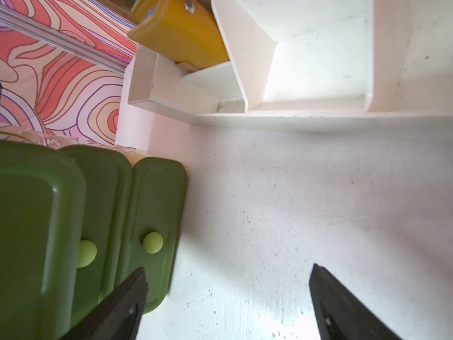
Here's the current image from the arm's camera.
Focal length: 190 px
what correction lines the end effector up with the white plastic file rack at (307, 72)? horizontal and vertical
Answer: Right by 0.051 m, up by 0.084 m.
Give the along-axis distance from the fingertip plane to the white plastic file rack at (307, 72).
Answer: 0.084 m.
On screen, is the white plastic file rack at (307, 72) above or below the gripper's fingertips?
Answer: Above.
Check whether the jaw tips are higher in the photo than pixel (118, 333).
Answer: Yes.
